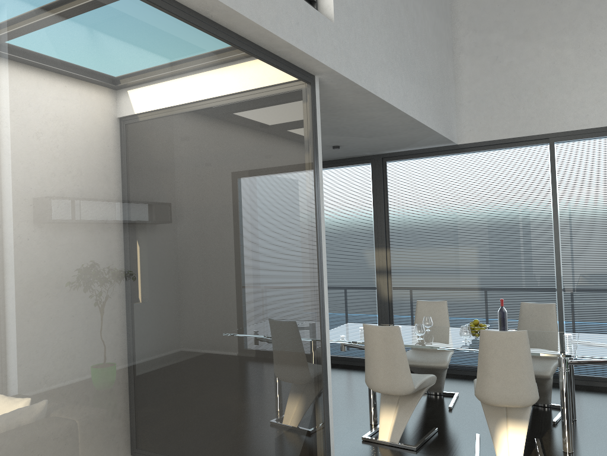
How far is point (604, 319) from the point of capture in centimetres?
547

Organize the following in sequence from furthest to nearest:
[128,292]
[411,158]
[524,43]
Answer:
[411,158] > [524,43] > [128,292]

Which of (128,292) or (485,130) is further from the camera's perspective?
(485,130)

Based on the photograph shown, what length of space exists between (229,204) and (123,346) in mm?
865

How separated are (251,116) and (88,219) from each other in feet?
3.80

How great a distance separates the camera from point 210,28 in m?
2.44

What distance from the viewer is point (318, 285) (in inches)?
129

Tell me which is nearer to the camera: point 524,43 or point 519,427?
point 519,427

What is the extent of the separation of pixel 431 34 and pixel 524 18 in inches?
51.0

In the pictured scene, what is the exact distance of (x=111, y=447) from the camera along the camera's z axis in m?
1.85

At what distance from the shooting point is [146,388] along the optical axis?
6.57 feet

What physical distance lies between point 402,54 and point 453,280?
290 cm

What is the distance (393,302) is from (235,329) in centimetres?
437

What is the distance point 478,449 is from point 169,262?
3020mm

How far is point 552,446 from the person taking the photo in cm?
402

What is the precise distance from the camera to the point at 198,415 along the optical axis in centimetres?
226

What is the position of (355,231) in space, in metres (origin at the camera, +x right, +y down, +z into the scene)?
(0.68, 0.05, 6.85)

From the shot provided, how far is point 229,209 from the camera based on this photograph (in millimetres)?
2515

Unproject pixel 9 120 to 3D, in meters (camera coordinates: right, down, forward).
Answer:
(-0.88, -0.32, 1.58)

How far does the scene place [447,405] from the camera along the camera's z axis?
5076mm

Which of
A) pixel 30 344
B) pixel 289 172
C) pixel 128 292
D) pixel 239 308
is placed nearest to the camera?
pixel 30 344

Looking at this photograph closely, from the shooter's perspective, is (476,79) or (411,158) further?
(411,158)

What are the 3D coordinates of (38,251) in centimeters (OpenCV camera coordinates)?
(-83, 7, 164)
